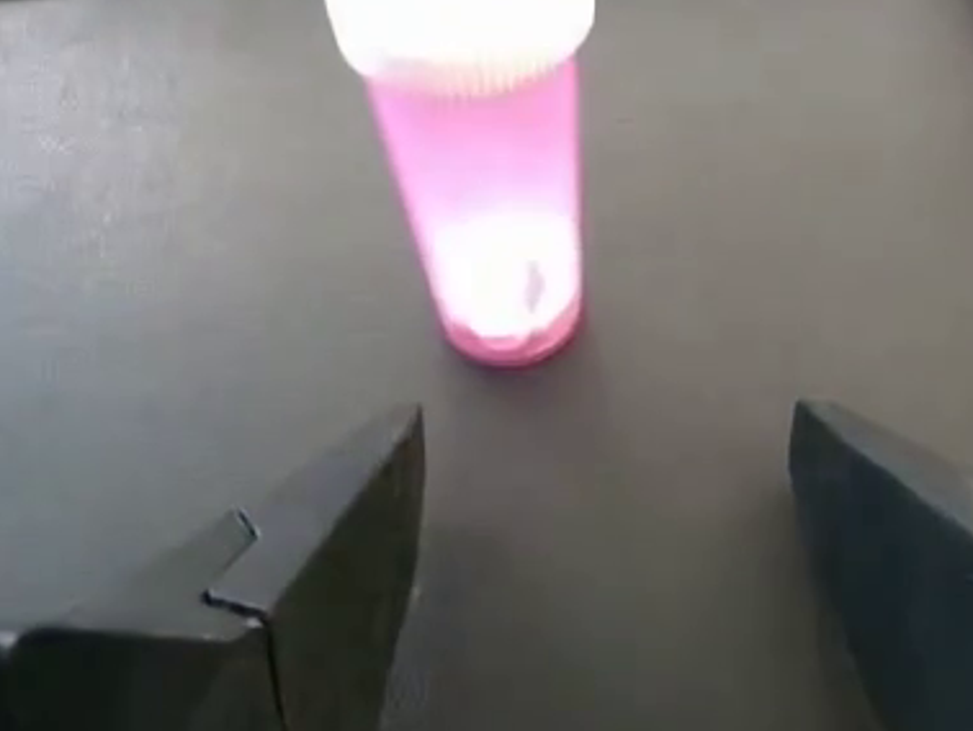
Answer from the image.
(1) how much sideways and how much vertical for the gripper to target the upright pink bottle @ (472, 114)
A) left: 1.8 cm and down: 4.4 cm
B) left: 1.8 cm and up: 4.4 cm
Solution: B
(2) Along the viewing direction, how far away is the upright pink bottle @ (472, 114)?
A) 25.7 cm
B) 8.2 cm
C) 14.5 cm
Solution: B
